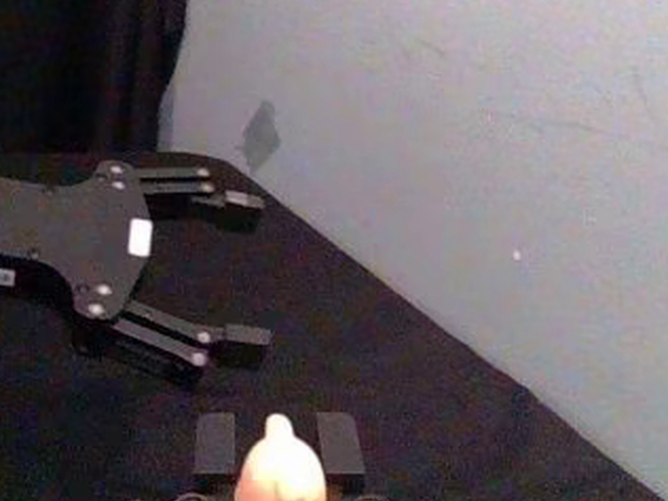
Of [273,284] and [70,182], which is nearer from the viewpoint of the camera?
[273,284]

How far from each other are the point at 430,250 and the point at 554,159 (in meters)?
0.134

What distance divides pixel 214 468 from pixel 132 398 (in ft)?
1.082

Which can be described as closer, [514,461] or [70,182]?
[514,461]

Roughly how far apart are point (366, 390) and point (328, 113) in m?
0.281

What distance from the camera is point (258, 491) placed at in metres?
0.143

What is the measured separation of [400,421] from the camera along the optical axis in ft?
1.613

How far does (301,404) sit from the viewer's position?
488 mm

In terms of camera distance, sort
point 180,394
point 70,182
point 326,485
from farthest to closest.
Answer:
point 70,182, point 180,394, point 326,485

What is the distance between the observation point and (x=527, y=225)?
543 millimetres

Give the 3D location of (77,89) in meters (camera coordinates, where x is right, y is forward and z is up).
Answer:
(-0.305, 0.954, 0.191)

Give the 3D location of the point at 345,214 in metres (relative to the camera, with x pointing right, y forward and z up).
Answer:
(0.009, 0.704, 0.031)

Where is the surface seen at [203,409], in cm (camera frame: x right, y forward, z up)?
(-7.2, 46.4, -8.7)

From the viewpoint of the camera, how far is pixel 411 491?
0.437 meters

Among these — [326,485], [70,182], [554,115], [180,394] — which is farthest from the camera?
[70,182]

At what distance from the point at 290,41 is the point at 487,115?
0.832 ft

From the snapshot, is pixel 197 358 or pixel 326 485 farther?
pixel 197 358

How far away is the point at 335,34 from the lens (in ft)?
2.264

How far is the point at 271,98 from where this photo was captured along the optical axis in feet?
2.572

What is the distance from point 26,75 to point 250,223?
25.67 inches

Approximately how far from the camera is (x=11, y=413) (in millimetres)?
425

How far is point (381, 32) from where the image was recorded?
0.640 meters

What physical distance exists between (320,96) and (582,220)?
28.5 centimetres
